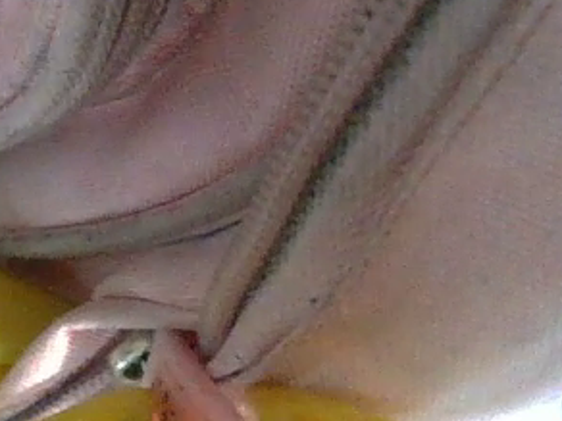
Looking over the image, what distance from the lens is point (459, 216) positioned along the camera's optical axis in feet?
0.266

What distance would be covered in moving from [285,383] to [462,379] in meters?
0.020

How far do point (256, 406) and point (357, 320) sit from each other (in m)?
0.016

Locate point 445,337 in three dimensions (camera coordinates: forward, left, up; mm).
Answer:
(90, -18, -14)

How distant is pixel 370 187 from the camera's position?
3.18 inches

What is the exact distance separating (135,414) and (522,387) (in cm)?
4.4

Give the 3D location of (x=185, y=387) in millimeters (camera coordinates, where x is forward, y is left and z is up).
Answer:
(93, 12, -21)

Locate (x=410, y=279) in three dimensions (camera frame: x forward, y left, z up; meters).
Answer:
(0.087, -0.014, -0.007)

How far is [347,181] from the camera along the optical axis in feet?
0.264

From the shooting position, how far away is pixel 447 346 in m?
0.090

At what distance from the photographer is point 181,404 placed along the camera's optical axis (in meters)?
0.093

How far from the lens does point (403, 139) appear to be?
0.077m

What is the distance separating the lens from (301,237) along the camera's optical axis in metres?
0.086

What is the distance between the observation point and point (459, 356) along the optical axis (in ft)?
0.297

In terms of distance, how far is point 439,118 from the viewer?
75 mm

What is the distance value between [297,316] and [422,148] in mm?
26

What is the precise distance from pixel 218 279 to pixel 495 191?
0.035 metres

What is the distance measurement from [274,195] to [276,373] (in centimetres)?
2.4
